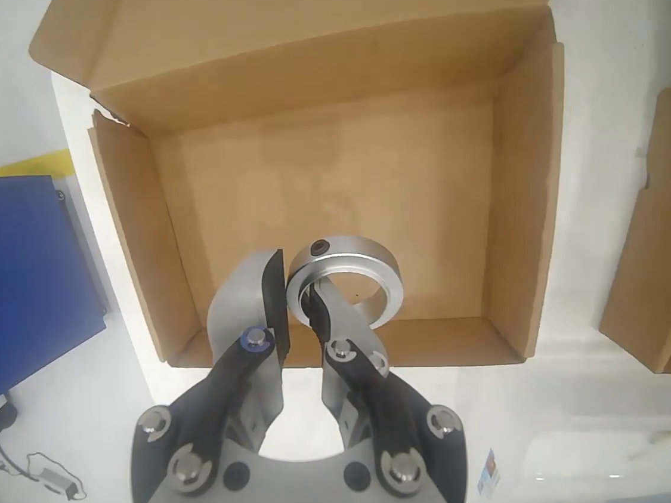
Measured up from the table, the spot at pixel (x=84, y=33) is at 4 cm.
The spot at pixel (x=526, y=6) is 6 cm above the table.
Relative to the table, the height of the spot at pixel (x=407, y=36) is 5 cm.
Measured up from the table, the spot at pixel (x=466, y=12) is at 6 cm.
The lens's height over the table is 27 cm.
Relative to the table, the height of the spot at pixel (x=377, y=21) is 6 cm.
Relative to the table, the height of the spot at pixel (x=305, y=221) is 0 cm.
